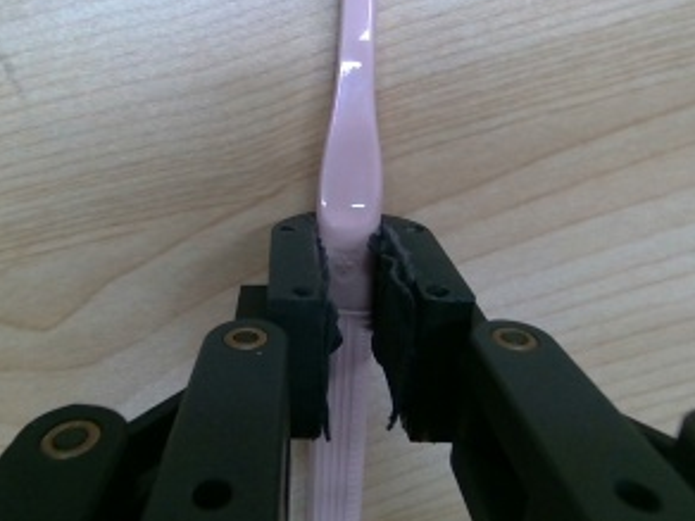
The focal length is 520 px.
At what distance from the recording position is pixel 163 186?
9.9 centimetres

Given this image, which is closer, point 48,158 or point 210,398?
point 210,398

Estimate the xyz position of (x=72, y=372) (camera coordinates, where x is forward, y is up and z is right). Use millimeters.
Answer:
(107, -24, -60)

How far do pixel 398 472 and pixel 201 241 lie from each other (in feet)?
0.236

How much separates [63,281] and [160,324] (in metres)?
0.022

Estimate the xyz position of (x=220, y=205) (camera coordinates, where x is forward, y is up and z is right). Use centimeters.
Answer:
(10.2, 1.1, -2.6)

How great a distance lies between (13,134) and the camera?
0.092 metres

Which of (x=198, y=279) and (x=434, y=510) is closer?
(x=198, y=279)

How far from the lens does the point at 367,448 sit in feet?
0.358

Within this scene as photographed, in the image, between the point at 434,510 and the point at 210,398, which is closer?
the point at 210,398

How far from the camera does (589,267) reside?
11.6 cm

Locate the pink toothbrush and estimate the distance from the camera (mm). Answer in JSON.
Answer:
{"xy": [351, 146], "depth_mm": 95}

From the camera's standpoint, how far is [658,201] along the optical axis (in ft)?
0.373

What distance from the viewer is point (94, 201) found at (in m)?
0.098

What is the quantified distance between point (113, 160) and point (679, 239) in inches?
4.67

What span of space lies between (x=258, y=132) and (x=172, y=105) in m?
0.017

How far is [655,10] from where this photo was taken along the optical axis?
4.02 inches

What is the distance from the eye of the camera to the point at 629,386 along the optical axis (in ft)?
0.415
